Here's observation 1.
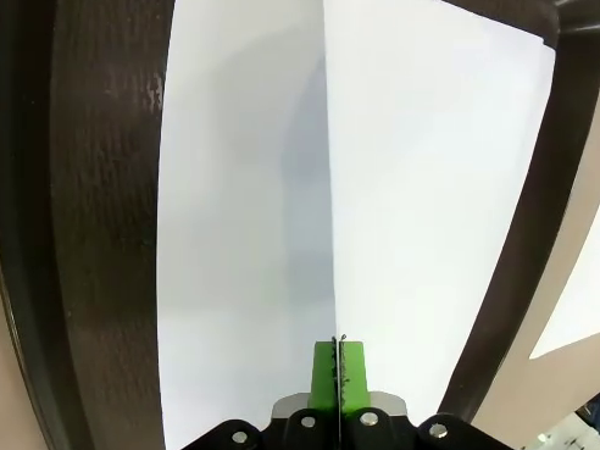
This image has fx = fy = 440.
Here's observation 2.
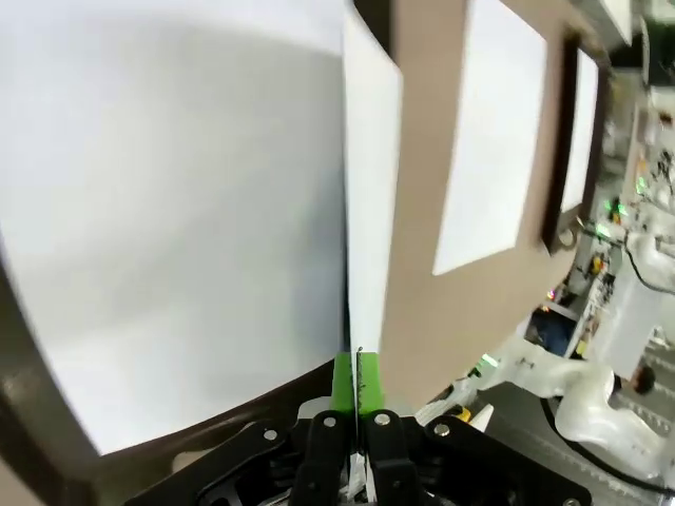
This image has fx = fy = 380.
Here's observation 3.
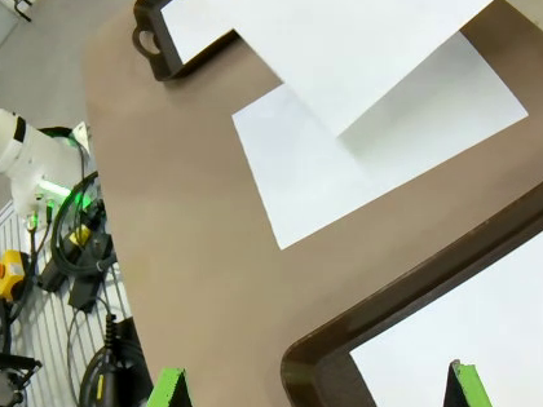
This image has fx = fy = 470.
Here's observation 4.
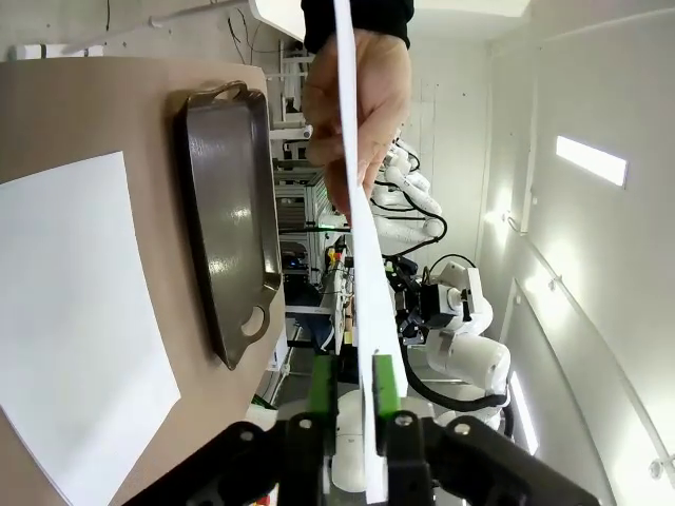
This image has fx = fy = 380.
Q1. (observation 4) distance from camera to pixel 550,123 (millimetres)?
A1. ~2948 mm

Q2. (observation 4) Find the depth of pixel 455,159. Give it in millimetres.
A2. ~4765 mm

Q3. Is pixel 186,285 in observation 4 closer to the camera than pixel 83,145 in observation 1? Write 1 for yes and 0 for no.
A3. 0

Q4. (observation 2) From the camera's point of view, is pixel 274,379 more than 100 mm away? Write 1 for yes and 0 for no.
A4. 1

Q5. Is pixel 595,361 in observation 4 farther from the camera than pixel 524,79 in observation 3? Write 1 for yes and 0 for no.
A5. 1

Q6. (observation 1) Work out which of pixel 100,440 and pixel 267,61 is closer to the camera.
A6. pixel 267,61

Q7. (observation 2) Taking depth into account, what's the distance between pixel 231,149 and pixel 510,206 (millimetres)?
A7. ~394 mm

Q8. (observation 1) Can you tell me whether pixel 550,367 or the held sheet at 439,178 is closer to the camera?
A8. the held sheet at 439,178

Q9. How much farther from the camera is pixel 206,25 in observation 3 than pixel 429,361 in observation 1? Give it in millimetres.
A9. 427 mm

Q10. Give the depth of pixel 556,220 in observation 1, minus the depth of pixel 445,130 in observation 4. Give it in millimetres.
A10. -4409 mm

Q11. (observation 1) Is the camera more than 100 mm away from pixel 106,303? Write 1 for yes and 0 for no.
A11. 1

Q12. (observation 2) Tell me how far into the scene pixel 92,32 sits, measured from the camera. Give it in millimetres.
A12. ~122 mm

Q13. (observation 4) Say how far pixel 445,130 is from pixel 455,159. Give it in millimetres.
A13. ~412 mm

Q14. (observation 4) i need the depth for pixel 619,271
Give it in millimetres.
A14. ~2039 mm

